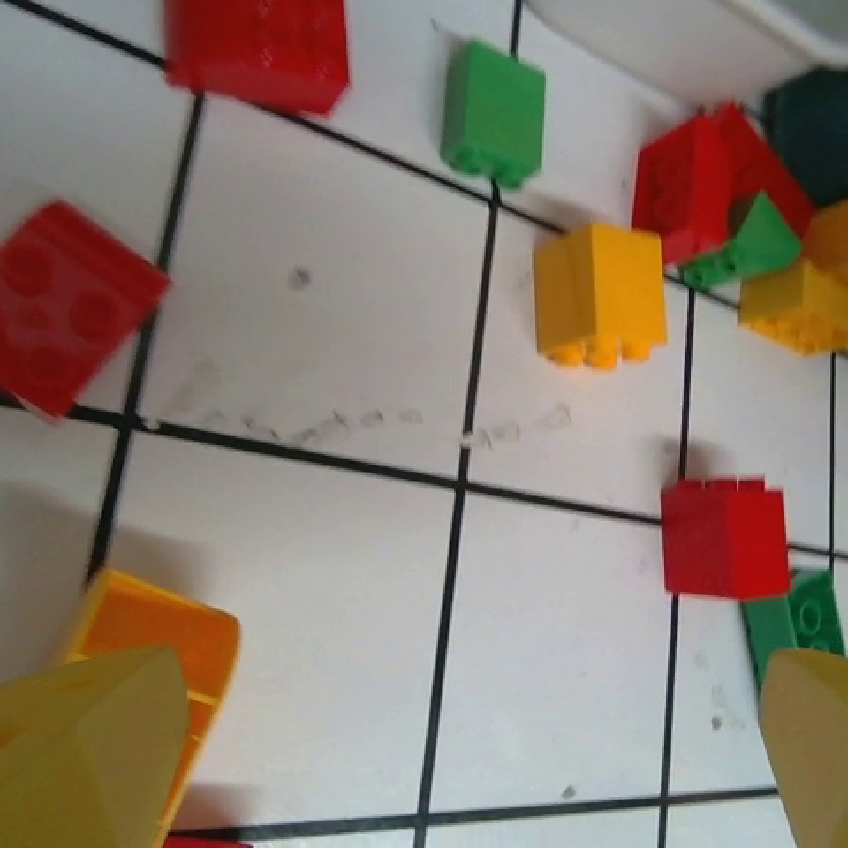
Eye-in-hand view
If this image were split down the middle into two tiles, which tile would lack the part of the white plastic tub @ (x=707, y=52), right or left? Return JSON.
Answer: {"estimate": "left"}
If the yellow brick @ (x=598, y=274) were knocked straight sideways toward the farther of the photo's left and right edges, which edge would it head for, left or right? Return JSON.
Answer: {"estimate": "left"}
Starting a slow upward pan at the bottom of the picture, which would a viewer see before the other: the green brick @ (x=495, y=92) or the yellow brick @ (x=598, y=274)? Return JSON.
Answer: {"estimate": "the yellow brick"}
